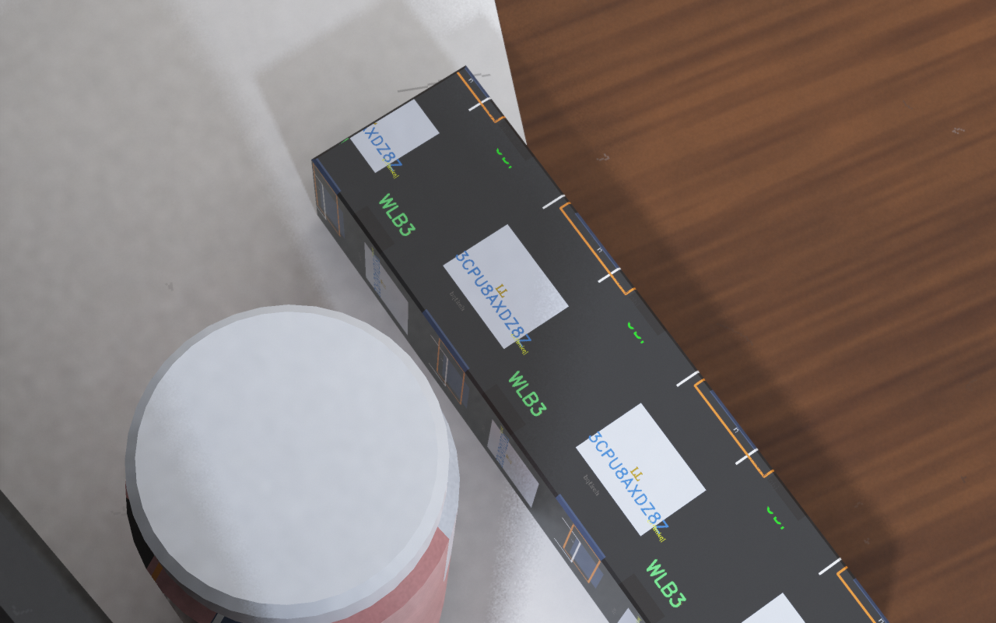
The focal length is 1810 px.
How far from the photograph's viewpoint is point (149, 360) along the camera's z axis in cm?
44.4

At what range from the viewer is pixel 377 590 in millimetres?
306

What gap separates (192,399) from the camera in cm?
31.2

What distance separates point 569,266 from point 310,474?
0.126 metres

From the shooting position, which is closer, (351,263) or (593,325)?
(593,325)

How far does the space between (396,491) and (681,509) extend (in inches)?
4.34

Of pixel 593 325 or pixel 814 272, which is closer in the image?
pixel 593 325

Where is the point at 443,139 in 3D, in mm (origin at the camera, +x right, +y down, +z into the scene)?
(-13, -41, 428)

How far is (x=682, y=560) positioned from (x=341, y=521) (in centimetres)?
11.5

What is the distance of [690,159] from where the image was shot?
1.546ft

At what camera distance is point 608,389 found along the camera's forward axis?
1.344 feet

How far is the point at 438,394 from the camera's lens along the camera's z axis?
44.5cm

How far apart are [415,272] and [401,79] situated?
76 millimetres

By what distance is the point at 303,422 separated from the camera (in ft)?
1.023

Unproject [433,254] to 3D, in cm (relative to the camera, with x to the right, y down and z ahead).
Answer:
(-1.5, -1.3, 41.8)

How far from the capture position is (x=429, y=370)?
1.458 ft

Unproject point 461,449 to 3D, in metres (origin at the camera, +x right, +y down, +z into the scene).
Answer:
(-0.009, 0.034, 0.441)

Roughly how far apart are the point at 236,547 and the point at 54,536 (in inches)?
5.48

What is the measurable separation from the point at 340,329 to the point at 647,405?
0.111 meters

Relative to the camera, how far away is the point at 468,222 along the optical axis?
1.381ft
